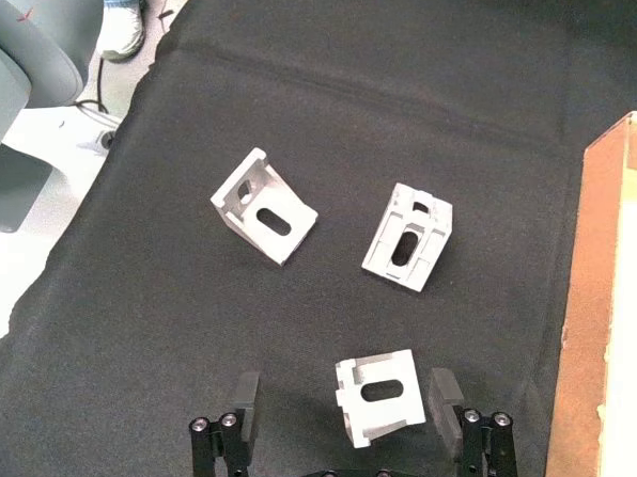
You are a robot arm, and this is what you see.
I want to know how far point (635,287) is from the camera. 9.3 in
Need depth of point (497,409) from the camera. 8.4 in
camera to point (342,167) distance pls 9.9 in
What's the camera's distance to point (184,396)? 8.3 in
Point (564,280) — depth? 9.2 in
Check which of point (555,111) and point (594,362) is farther from the camera. Point (555,111)
How far is point (555,111) away from point (635,287)? 4.6 in
